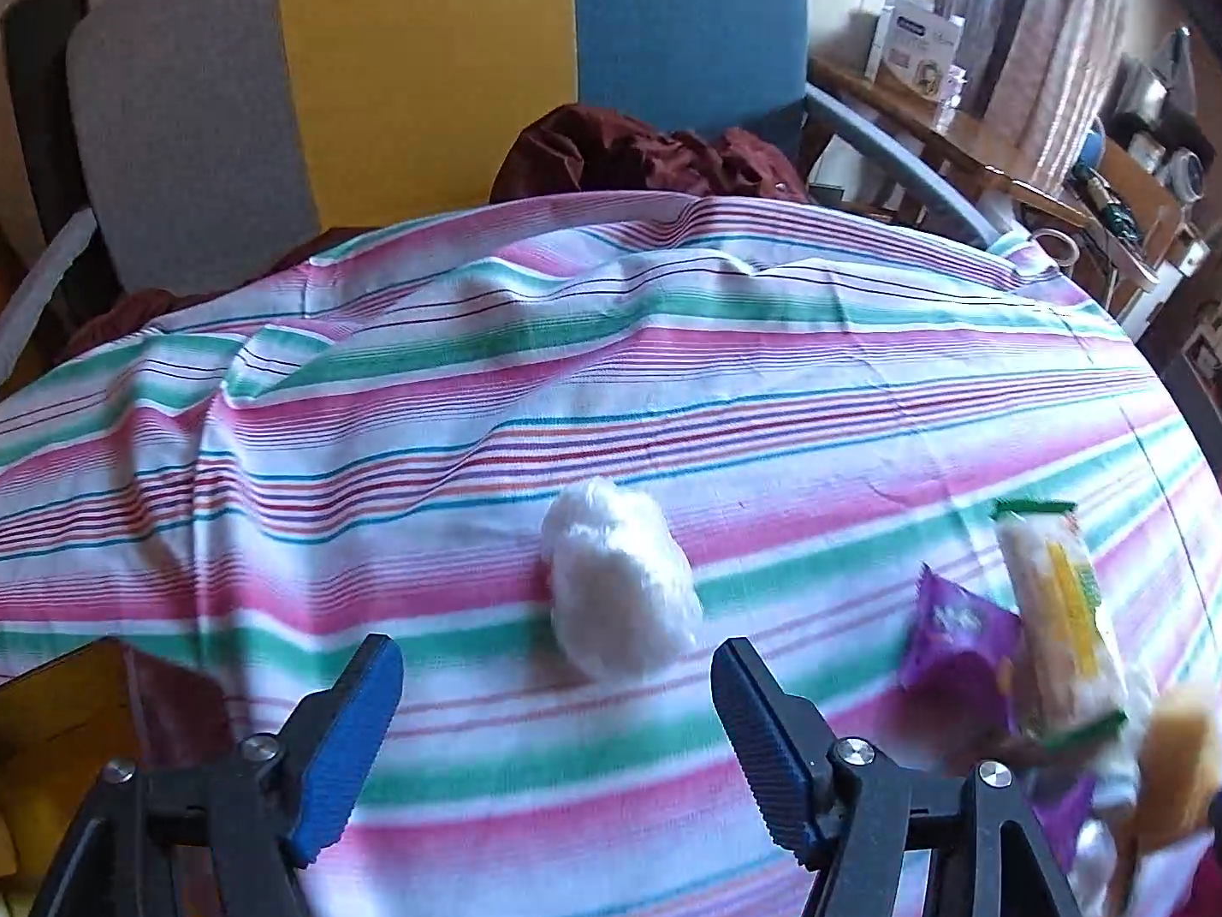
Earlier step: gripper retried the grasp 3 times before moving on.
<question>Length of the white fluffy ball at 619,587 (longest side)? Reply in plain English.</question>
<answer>It comes to about 6.7 centimeters.</answer>
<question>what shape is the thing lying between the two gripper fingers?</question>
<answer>It's a rounded, slightly elongated lump.</answer>
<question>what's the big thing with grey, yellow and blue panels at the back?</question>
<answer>It looks like the padded back of a seat with armrests.</answer>
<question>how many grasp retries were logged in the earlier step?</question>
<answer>The gripper retried the grasp 3 times.</answer>
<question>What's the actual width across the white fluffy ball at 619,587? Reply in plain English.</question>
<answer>Approximately 4.4 centimeters.</answer>
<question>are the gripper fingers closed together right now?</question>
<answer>No, the fingers are spread apart.</answer>
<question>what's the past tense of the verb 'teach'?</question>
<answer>The past tense of 'teach' is 'taught'.</answer>
